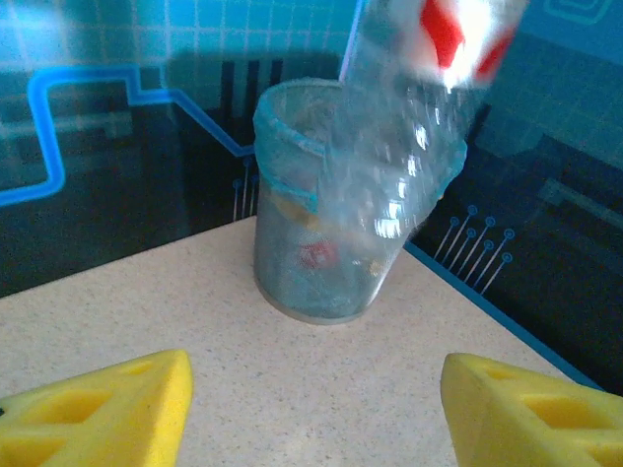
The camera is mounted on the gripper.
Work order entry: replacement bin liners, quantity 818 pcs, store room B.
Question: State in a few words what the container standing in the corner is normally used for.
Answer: Holding rubbish

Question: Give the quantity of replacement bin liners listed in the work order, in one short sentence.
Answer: The work order lists 818 pcs.

Question: Would you say the spot at (478, 427) is behind the spot at (22, 315), depth-wise, from the camera's view?
Answer: Nope

Question: Judging from the image, how far is the spot at (536, 27) from the bin at (291, 272) in inches?
Answer: Close to 19.0 inches.

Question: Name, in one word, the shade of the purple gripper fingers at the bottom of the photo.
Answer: Yellow

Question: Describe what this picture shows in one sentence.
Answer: A clear plastic bottle, blurred by motion, is in front of a bin with a bluish liner, which stands on a speckled surface against dark blue panels with circuit-like patterns, with two yellow gripper fingers at the bottom.

